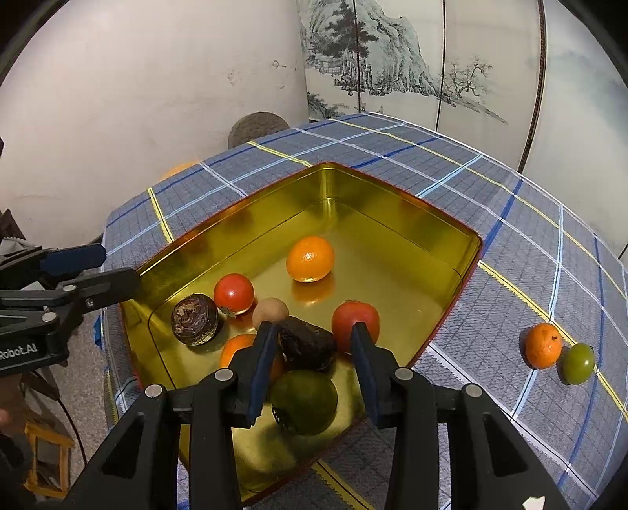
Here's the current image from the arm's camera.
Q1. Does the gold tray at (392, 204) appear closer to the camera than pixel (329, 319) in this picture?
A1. no

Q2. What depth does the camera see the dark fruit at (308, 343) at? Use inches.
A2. About 5.0 inches.

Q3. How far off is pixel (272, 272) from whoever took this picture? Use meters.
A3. 0.207 meters, roughly.

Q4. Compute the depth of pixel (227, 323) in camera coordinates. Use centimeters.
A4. Around 17.6 centimeters.

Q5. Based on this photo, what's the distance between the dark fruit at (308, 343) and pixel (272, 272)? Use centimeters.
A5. That's roughly 9.3 centimeters.

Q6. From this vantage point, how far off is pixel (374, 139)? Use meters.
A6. It's roughly 0.404 meters from the lens.

